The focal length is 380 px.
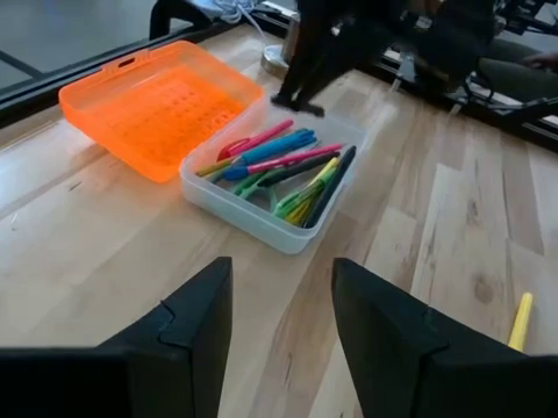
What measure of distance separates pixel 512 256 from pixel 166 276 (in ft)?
1.179

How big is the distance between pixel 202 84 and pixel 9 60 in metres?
2.037

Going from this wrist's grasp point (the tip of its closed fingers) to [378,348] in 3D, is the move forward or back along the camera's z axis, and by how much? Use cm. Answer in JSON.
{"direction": "back", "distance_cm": 3.3}

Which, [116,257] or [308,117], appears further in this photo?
[308,117]

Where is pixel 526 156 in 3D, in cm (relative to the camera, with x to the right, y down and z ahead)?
(38.4, -8.3, 61.0)

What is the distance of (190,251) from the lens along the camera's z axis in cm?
30.4

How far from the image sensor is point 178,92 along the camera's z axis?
0.449 metres

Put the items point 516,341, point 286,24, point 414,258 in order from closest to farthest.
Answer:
point 516,341 < point 414,258 < point 286,24

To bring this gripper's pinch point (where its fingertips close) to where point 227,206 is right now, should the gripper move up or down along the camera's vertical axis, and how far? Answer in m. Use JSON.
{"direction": "up", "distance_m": 0.022}

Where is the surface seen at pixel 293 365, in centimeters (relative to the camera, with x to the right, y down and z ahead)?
(0.9, 10.8, 25.9)

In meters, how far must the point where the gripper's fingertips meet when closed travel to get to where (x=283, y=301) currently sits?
0.192

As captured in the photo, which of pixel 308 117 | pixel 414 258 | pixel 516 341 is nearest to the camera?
pixel 516 341

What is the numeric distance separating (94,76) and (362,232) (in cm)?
30.9

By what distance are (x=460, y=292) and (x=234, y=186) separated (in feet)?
0.758

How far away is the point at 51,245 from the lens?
27.2 centimetres

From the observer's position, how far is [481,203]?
47.6 cm

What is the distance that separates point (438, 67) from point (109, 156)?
293 millimetres

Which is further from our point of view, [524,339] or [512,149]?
[512,149]

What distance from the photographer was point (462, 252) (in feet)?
1.299

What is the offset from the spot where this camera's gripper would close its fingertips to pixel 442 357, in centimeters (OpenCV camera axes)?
(2.2, 0.2, -5.2)

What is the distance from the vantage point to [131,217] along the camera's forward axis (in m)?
0.311

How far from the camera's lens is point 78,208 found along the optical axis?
0.994 feet

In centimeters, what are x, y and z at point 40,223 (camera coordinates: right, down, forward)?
(-18.9, 1.1, 28.3)

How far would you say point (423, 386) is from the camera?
6.2 centimetres

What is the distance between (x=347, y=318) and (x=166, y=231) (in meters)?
0.246

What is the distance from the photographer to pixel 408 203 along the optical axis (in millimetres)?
435

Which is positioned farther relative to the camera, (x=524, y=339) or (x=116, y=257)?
(x=524, y=339)
